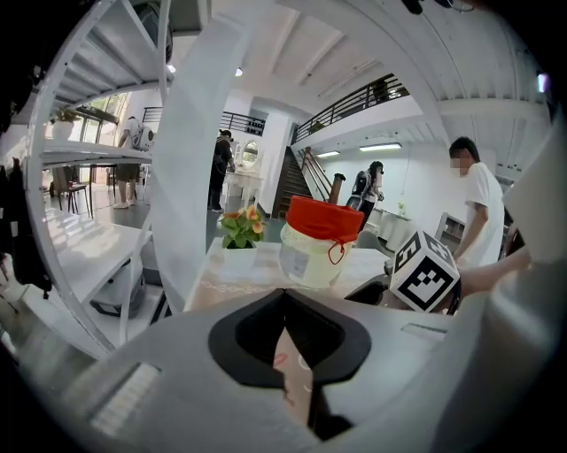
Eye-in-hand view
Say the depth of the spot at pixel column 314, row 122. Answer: I'd estimate 435.3 cm.
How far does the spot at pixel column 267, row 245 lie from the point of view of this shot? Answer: It's roughly 45.4 cm from the lens.
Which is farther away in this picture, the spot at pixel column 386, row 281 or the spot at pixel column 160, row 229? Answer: The spot at pixel column 160, row 229 is further away.
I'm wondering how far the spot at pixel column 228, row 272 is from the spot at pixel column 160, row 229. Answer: roughly 47.7 cm
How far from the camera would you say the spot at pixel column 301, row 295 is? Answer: Depth: 9.3 cm.
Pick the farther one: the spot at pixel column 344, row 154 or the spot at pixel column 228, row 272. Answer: The spot at pixel column 344, row 154 is the more distant one.
